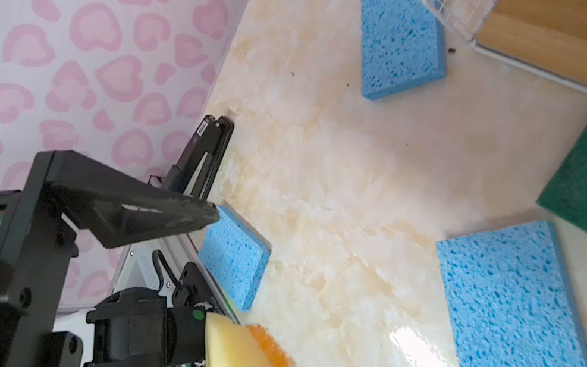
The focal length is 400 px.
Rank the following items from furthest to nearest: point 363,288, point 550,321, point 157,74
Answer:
point 157,74 > point 363,288 > point 550,321

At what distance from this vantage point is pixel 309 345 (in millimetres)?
406

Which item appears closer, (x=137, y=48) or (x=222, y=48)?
(x=137, y=48)

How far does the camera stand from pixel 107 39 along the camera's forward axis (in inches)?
22.84

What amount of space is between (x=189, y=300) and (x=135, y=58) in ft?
1.179

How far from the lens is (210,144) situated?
0.556 m

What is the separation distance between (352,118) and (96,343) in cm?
34.7

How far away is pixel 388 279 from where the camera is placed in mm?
356

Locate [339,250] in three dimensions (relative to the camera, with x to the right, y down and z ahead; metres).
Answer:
(0.044, 0.060, 0.396)

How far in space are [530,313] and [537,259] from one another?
3.2cm

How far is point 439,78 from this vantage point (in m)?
0.343

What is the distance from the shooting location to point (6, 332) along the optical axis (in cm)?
15.9

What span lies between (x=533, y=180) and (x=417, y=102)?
0.112 m

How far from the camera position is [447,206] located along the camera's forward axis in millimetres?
328

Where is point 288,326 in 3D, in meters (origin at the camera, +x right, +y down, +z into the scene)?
(-0.007, 0.140, 0.430)

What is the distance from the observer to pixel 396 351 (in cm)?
34.1

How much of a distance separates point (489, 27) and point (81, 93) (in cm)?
55.8

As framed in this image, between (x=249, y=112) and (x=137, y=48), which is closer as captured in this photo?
(x=249, y=112)

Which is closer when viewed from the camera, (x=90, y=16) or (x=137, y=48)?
(x=90, y=16)

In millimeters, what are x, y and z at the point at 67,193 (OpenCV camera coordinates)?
(-108, 4, 183)

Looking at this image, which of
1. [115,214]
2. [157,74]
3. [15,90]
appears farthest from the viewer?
[157,74]

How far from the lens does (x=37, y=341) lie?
0.174 metres

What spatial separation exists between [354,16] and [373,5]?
4.1 centimetres
